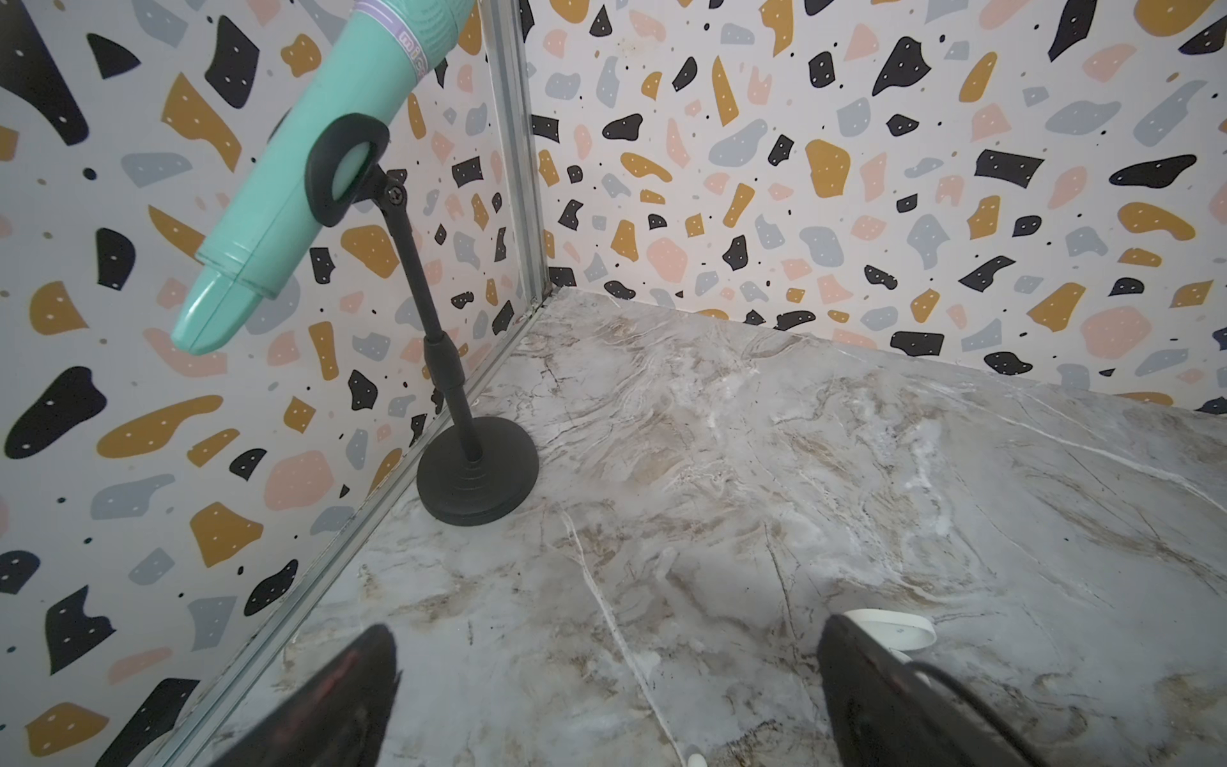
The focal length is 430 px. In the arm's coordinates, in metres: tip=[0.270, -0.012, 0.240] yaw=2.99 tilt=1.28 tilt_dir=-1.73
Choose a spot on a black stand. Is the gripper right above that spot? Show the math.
Black stand: at (477, 472)
Where the gripper would land: below the picture
Gap right in the picture: about -0.116 m
Gap up in the picture: about 0.209 m
Picture right, in the arm's axes = (cos(yaw), sin(yaw)) = (cos(2.99), sin(2.99)) = (-0.989, 0.151)
Picture up, in the arm's axes = (-sin(yaw), cos(yaw)) = (-0.151, -0.989)
Move = gap right * picture right + gap up * picture up = -0.116 * (-0.989, 0.151) + 0.209 * (-0.151, -0.989) = (0.083, -0.224) m
Target = tip + move = (0.270, -0.012) + (0.083, -0.224) = (0.353, -0.236) m
Distance to move = sqrt(0.083^2 + (-0.224)^2) = 0.239 m
Lined up (within 0.02 m)? 0.239 >= 0.02, so no
